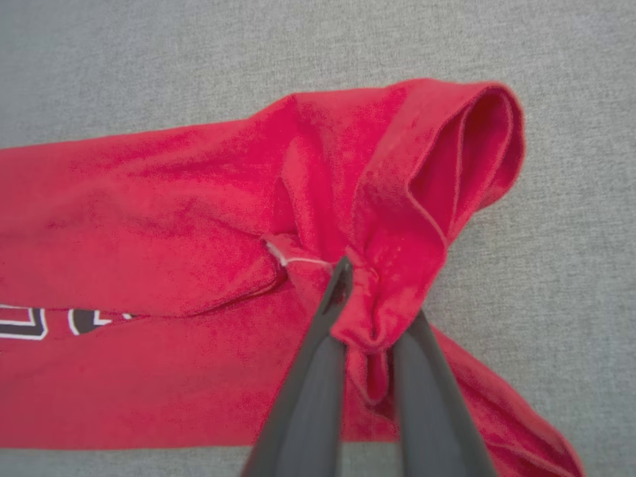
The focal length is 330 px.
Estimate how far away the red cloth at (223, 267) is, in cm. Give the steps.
True size ≈ 14.1 cm
Endpoints: (219, 123), (230, 445)
Apparent size = √((230 - 219)² + (445 - 123)²) = 322 px
Depth = focal length · true size / apparent size = 330 · 14.1 / 322 = 14.5 cm
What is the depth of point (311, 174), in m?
0.132
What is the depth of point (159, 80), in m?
0.179
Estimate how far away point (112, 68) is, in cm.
18.8
